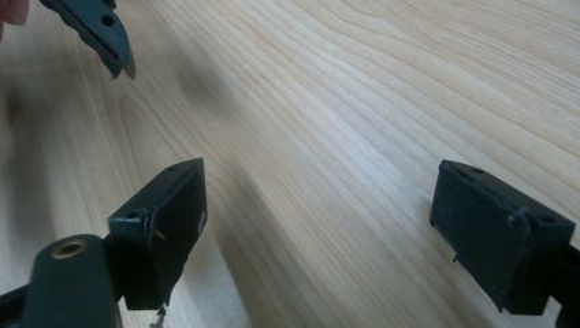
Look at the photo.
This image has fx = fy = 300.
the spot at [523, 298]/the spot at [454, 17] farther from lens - The spot at [454, 17]
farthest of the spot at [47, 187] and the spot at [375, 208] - The spot at [47, 187]
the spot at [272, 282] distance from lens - 101 mm
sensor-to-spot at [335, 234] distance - 105 mm
